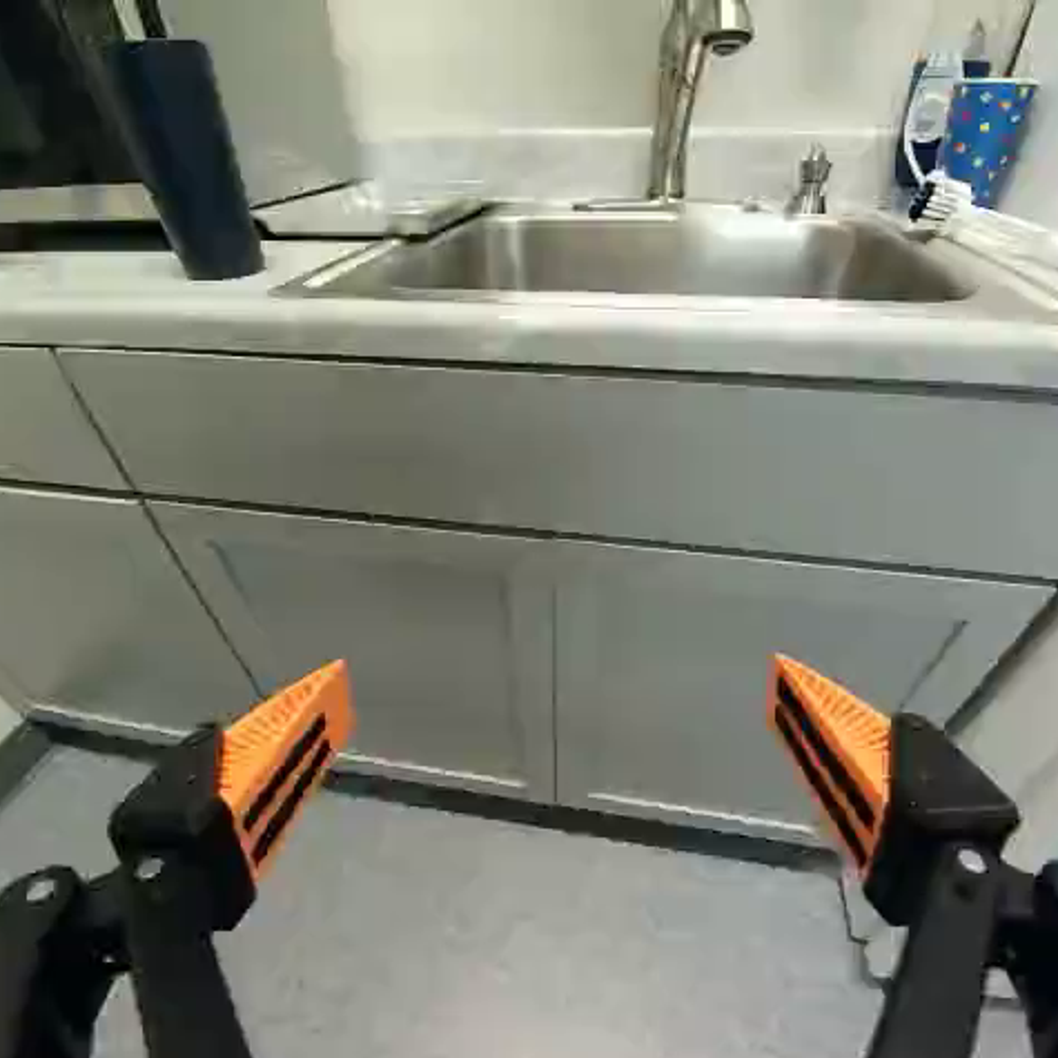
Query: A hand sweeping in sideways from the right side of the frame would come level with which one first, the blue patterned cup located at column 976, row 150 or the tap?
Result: the blue patterned cup
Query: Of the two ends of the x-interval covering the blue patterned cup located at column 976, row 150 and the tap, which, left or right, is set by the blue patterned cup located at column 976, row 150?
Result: right
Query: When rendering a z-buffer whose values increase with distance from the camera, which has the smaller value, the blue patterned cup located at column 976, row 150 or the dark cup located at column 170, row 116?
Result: the dark cup
